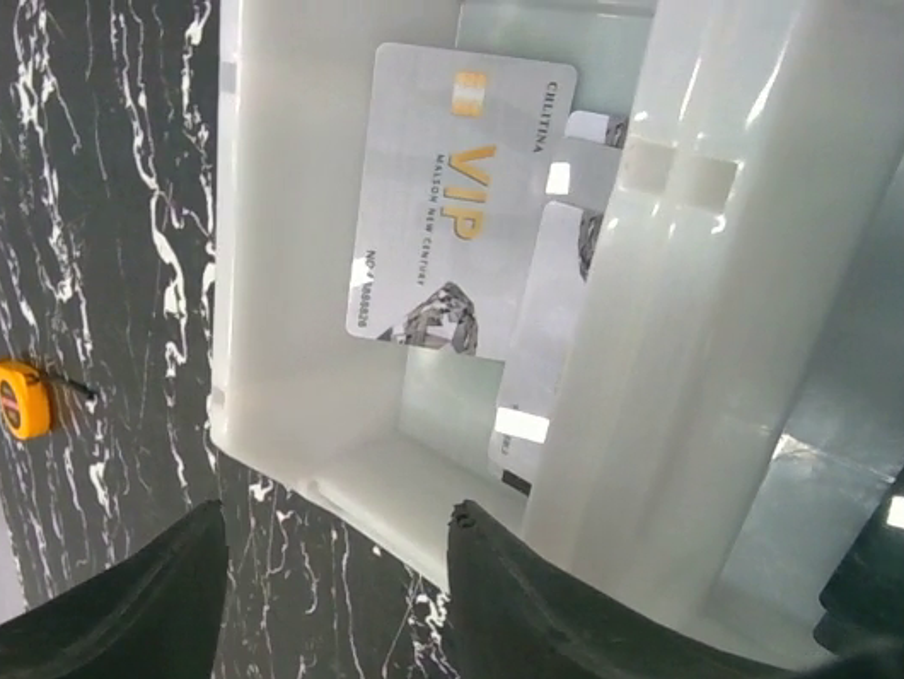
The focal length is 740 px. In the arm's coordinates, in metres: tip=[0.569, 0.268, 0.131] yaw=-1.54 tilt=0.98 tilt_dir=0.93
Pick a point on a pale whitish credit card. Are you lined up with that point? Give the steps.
Pale whitish credit card: pixel (471, 110)
Going straight down, the gripper lands at: (604, 406)
Error right in the image ~ -0.040 m
Error up in the image ~ 0.081 m
Image right, in the arm's axes = (cos(yaw), sin(yaw)) = (cos(-1.54), sin(-1.54)) = (0.031, -1.000)
Image up, in the arm's axes = (-sin(yaw), cos(yaw)) = (1.000, 0.031)
Move = error right * image right + error up * image up = -0.040 * (0.031, -1.000) + 0.081 * (1.000, 0.031) = (0.080, 0.043) m
New position = tip + move = (0.569, 0.268) + (0.080, 0.043) = (0.649, 0.311) m
Length of the move = sqrt(0.080**2 + 0.043**2) = 0.091 m
Lined up (within 0.02 m)? 0.091 >= 0.02, so no
